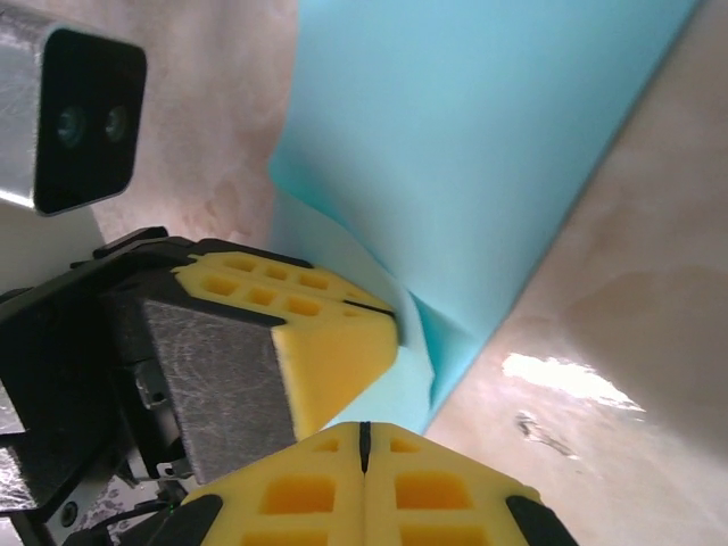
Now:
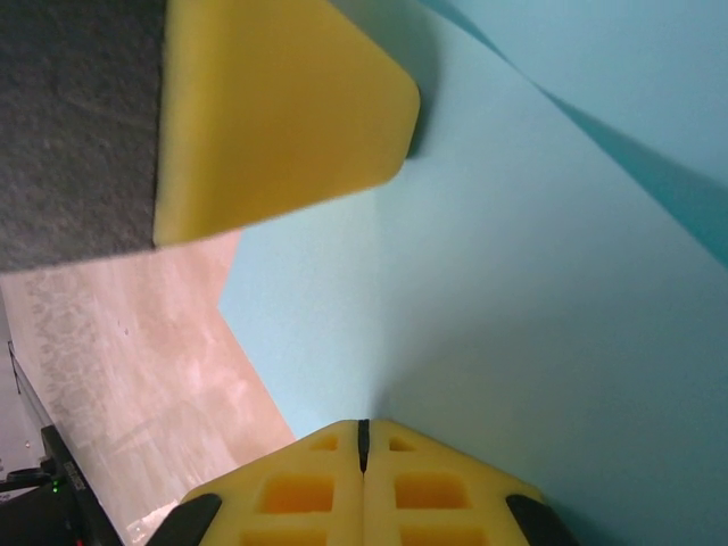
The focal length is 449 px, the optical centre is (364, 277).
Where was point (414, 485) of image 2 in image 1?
on the gripper
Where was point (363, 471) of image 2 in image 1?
on the gripper
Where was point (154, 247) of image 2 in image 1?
moved
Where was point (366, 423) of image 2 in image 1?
on the gripper
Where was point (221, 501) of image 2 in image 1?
on the gripper
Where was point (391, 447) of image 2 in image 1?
on the gripper
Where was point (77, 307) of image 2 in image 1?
hidden
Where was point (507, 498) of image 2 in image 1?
on the gripper
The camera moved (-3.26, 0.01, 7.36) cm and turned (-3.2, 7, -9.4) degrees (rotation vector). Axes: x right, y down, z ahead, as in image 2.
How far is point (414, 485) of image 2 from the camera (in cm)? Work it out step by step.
Same point in image 1: it moves with the camera, so can't triangulate
Estimated depth ≈ 7.0 cm
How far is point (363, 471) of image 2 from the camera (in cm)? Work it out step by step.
Same point in image 1: it moves with the camera, so can't triangulate
Estimated depth ≈ 7.0 cm
